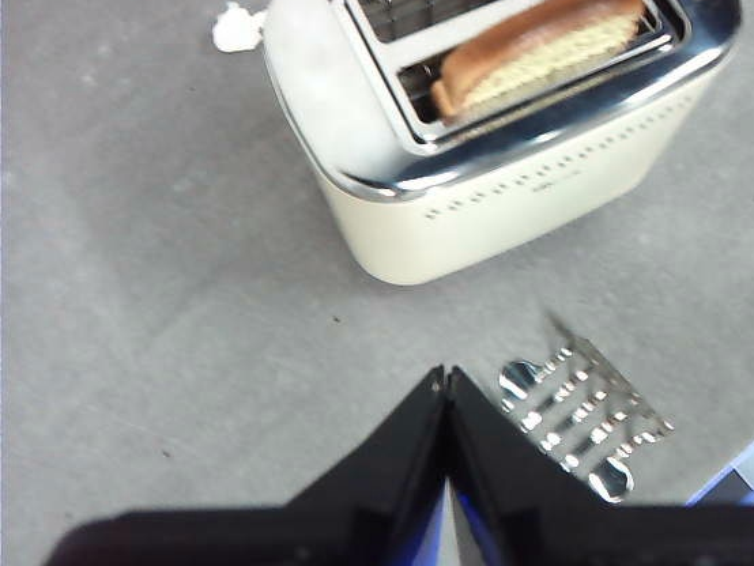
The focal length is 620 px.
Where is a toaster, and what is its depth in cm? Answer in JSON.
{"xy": [430, 196], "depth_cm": 31.1}
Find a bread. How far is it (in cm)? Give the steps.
Pixel: (581, 26)
Endpoints: (432, 87), (643, 3)
Size in pixels = sqrt((643 - 432)^2 + (87 - 3)^2) = 227 px
Actual size: about 10.6 cm
Depth = focal length * actual size / size in pixels = 620 * 10.6 / 227 = 29.0 cm
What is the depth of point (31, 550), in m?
0.415
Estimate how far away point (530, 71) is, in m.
0.301
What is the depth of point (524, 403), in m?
0.449
